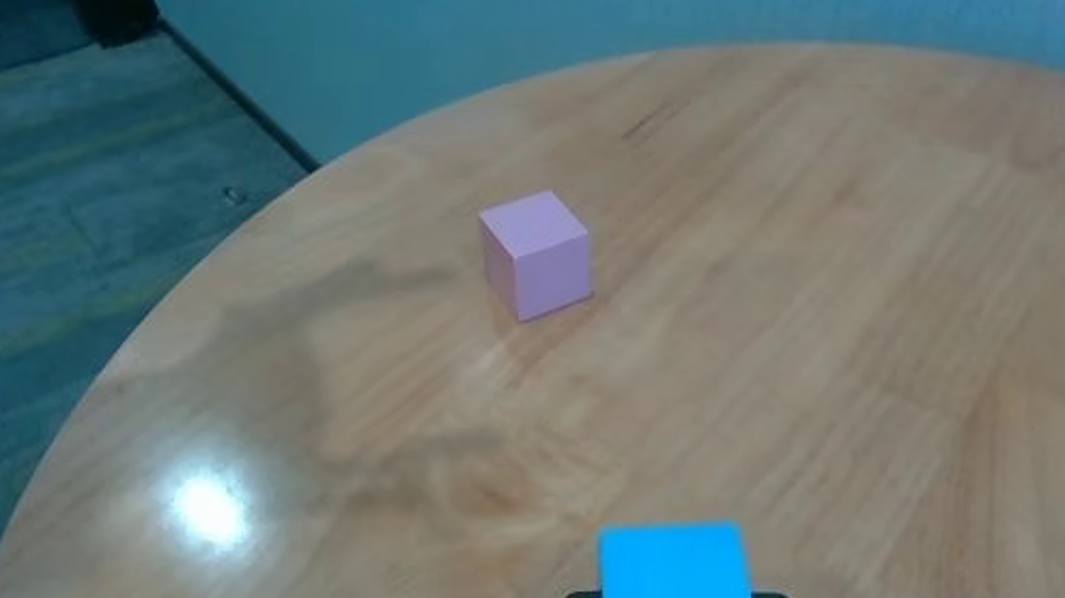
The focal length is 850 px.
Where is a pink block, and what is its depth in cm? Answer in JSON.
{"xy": [532, 237], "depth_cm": 29.5}
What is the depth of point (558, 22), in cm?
81.5
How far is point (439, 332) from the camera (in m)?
0.306
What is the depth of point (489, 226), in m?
0.299
